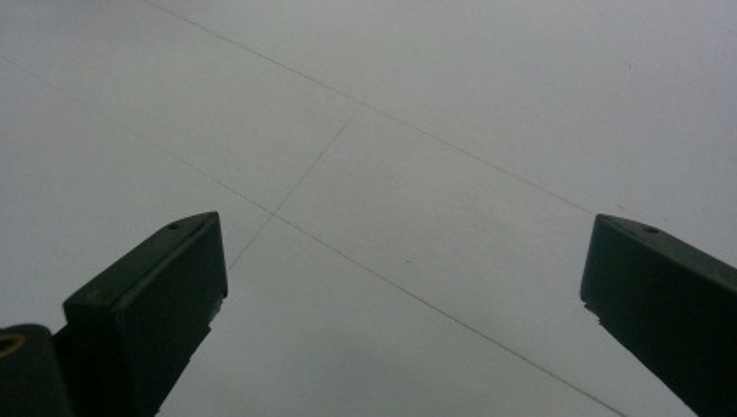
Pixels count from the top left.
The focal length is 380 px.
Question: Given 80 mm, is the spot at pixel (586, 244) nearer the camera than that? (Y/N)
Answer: N

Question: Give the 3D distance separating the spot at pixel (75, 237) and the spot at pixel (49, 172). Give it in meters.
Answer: about 0.05 m

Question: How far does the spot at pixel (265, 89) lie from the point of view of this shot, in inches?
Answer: about 9 in

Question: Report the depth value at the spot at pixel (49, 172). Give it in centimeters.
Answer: about 21 cm

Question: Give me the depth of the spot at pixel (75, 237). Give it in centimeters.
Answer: about 19 cm

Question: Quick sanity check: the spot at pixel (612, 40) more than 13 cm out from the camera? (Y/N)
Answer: Y

